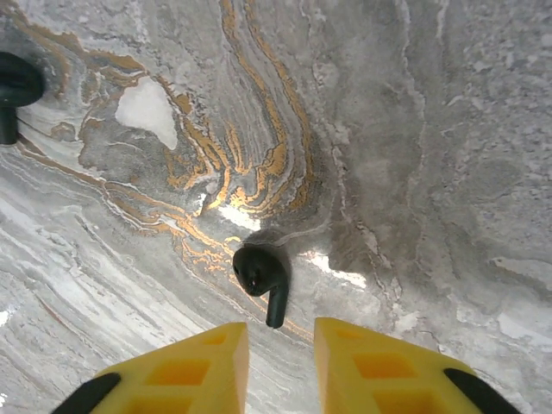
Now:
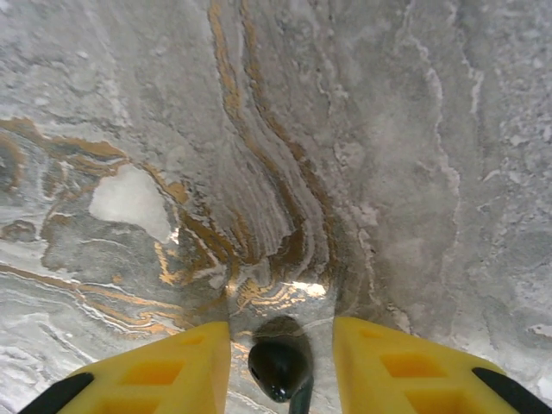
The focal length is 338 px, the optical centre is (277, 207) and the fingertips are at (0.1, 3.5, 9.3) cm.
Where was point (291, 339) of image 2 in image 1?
[272, 248]
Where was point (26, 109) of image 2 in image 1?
[72, 25]
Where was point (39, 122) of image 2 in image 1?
[81, 37]
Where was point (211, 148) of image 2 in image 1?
[211, 64]
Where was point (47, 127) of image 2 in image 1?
[86, 41]
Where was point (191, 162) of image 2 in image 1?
[194, 76]
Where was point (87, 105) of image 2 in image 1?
[117, 23]
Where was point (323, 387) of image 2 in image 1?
[298, 299]
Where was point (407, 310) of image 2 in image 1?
[375, 231]
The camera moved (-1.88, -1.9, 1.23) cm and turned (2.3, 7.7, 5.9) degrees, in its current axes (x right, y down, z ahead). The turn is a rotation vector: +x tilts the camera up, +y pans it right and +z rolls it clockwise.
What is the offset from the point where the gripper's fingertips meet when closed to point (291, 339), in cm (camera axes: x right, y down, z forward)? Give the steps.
Match in image 1: (272, 248)
Lens distortion: small
With the camera's turn undone = (272, 248) rotated by (-2.3, -7.7, -5.9) degrees = (231, 265)
Shift in y = 265 - 339 = -74 px
Pixels from centre = 265 - 207 = 58 px
Depth = (focal length * move down - pixels from centre * move ahead) / shift = (338 * (-1.9) - 58 * 1.23) / (-74) = (-642.2 - 71.34) / (-74) = -713.54 / (-74) = 9.6 cm
Right of the camera = (x - centre x) * depth / focal length = (291 - 277) * 9.6 / 338 = 0.4 cm
Down from the camera = (y - centre y) * depth / focal length = (339 - 207) * 9.6 / 338 = 3.7 cm
Offset = (right, down, depth) - fingertips = (0.4, 3.7, 9.6) - (0.1, 3.5, 9.3) = (0.3, 0.2, 0.3) cm
Would closing now pinch that exact spot? yes
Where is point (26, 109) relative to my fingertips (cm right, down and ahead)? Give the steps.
Match in image 1: (72, 25)
Lens distortion: small
With the camera's turn undone = (72, 25) rotated by (-2.3, -7.7, -5.9) degrees = (-10, 51)
Shift in y = 51 - 109 = -58 px
Pixels from centre = 51 - 207 = -156 px
Depth = (focal length * move down - pixels from centre * move ahead) / shift = (338 * (-1.9) - (-156) * 1.23) / (-58) = (-642.2 - (-191.88)) / (-58) = -450.32 / (-58) = 7.8 cm
Right of the camera = (x - centre x) * depth / focal length = (26 - 277) * 7.8 / 338 = -5.8 cm
Down from the camera = (y - centre y) * depth / focal length = (109 - 207) * 7.8 / 338 = -2.3 cm
Offset = (right, down, depth) - fingertips = (-5.8, -2.3, 7.8) - (0.1, 3.5, 9.3) = (-5.9, -5.8, -1.5) cm
Would closing now pinch that exact spot? no
